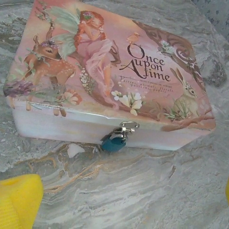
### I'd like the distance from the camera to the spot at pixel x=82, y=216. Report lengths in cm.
21.6 centimetres.

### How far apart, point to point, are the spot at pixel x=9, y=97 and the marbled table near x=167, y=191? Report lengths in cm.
22.7 centimetres.

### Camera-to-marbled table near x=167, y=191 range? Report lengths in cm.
26.1 centimetres.

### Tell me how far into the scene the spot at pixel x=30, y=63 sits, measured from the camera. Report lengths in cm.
19.1 centimetres.

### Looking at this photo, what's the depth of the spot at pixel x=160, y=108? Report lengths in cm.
21.9 centimetres.

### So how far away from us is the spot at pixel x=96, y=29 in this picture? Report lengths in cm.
24.8 centimetres.

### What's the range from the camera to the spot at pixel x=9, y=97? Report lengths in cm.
16.9 centimetres.

